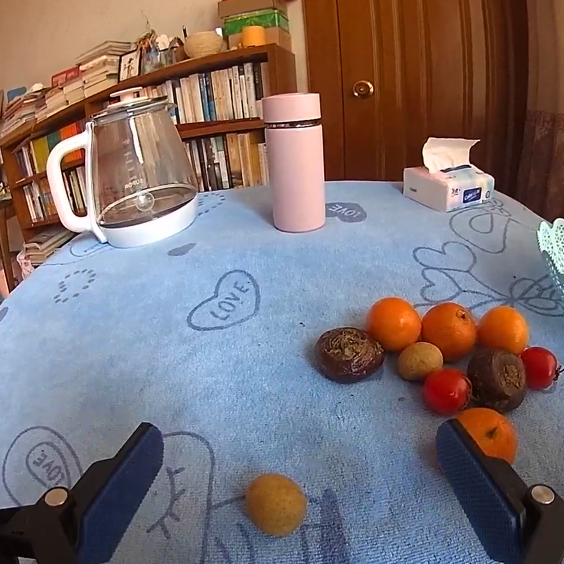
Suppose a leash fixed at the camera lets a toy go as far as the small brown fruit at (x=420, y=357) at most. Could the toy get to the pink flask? No
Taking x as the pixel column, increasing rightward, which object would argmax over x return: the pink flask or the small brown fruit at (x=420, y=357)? The small brown fruit
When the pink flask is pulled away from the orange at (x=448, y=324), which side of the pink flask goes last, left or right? Right
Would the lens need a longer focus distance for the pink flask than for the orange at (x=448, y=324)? Yes
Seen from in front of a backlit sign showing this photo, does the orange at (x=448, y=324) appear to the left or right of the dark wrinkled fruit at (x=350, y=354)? Right
